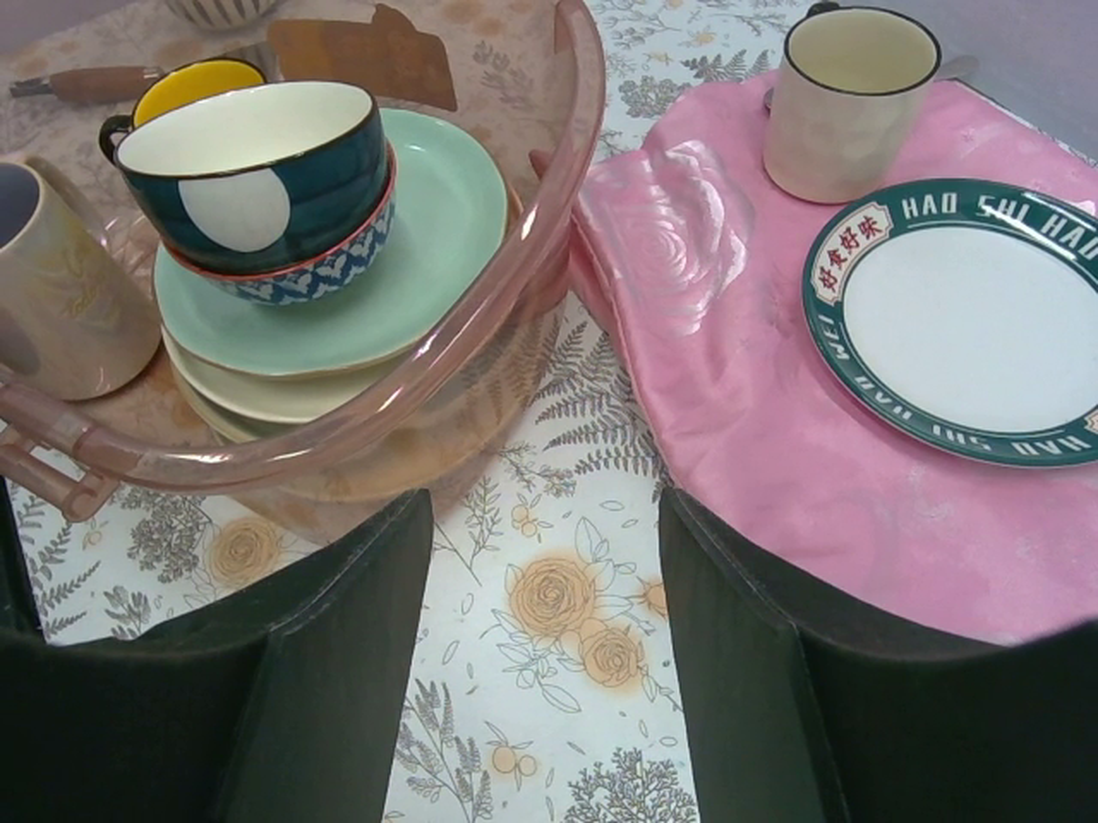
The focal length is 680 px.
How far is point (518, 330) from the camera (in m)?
0.36
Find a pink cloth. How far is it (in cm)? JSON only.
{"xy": [973, 549], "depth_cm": 32.8}
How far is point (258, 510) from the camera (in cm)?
36.5
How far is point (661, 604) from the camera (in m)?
0.33
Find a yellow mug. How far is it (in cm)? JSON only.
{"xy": [218, 76], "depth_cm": 44.0}
